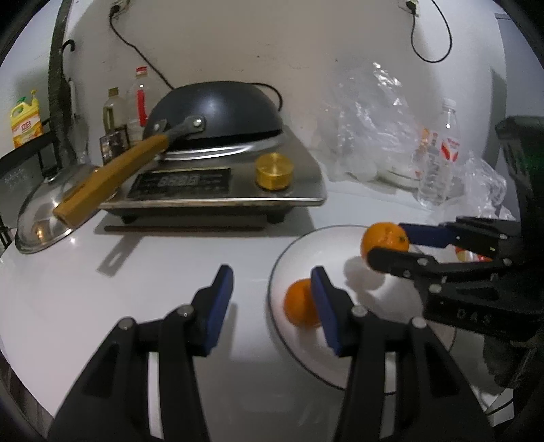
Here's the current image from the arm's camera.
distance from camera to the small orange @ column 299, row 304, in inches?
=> 5.1 in or so.
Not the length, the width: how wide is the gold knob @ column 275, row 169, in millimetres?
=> Around 37 mm, I'd say.
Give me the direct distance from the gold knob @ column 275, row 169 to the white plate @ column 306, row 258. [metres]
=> Around 0.090 m.
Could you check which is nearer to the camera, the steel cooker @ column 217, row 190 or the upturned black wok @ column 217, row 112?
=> The steel cooker, by the look of it.
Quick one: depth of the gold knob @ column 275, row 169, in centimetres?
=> It's 19.6 cm away.
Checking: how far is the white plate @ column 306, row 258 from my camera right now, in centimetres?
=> Looks like 19.6 cm.
